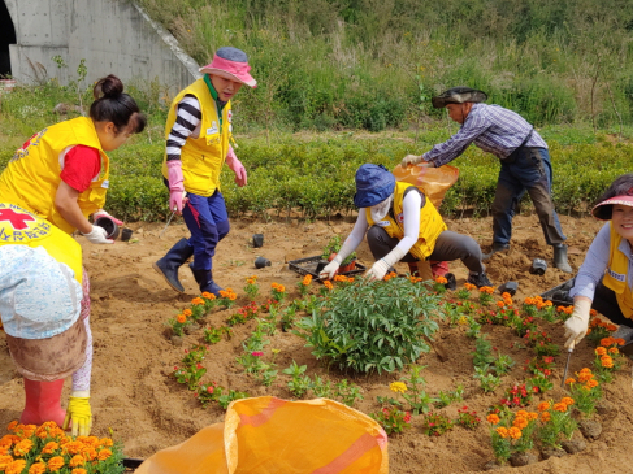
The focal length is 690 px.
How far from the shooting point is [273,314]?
15.1 feet

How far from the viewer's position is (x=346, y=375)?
405 centimetres

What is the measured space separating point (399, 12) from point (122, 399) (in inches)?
567

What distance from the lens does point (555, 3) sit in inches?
694

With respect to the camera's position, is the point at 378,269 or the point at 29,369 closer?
the point at 29,369

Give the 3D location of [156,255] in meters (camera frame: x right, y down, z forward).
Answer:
(-1.44, 0.17, 6.25)

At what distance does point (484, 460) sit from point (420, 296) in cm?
112

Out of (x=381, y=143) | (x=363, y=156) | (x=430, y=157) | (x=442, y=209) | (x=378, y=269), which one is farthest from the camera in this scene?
(x=381, y=143)

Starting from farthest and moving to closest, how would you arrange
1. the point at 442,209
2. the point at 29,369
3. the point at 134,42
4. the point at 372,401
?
the point at 134,42, the point at 442,209, the point at 372,401, the point at 29,369

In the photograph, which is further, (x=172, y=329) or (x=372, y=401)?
(x=172, y=329)

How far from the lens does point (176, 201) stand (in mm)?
4658

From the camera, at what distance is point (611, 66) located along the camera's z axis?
14159mm

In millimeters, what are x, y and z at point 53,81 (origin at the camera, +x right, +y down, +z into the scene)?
(-5787, -3437, 15363)

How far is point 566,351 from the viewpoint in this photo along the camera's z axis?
14.0 feet

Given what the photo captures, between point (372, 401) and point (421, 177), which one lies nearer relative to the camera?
point (372, 401)

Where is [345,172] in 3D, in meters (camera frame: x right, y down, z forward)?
(0.32, -0.72, 7.64)

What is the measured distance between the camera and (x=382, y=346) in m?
3.98

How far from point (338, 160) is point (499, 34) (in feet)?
33.5

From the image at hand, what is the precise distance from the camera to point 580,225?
23.2 feet

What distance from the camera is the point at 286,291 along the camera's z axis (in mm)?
5274

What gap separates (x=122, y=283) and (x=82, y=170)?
2.05 m

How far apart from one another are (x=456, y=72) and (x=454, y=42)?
2822mm

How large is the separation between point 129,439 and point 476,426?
1.76 metres
